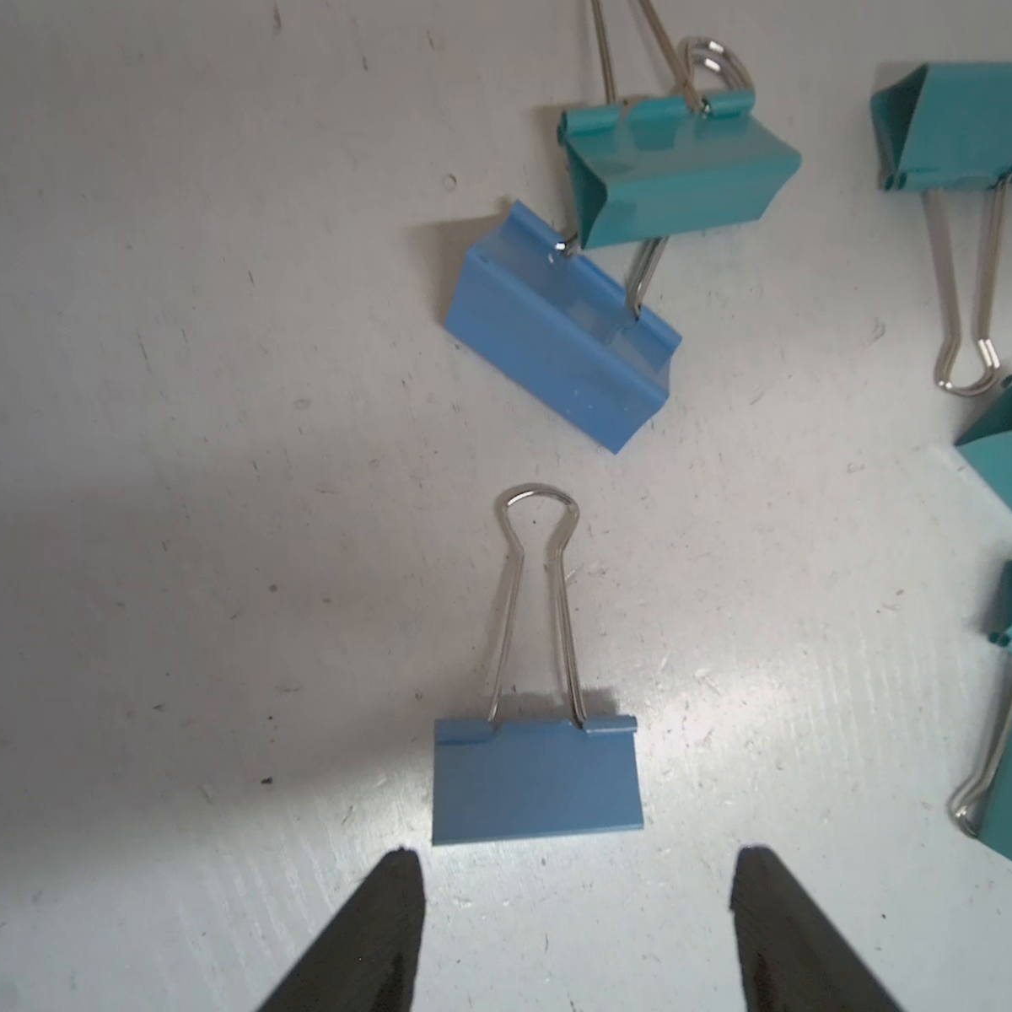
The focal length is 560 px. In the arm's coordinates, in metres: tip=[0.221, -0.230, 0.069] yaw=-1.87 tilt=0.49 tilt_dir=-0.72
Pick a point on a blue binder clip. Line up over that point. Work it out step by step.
Blue binder clip: at (528, 777)
Where the gripper would land: (509, 756)
Offset right in the picture: about 0.005 m
Offset up in the picture: about -0.005 m
Picture right, in the arm's axes = (cos(yaw), sin(yaw)) = (cos(-1.87), sin(-1.87)) = (-0.295, -0.956)
Picture up, in the arm's axes = (-sin(yaw), cos(yaw)) = (0.956, -0.295)
Move = offset right * picture right + offset up * picture up = 0.005 * (-0.295, -0.956) + (-0.005) * (0.956, -0.295) = (-0.006, -0.003) m
Target = tip + move = (0.221, -0.230) + (-0.006, -0.003) = (0.215, -0.233) m
Length of the move = sqrt((-0.006)^2 + (-0.003)^2) = 0.007 m
Already lined up (within 0.02 m)? 0.007 < 0.02, so yes
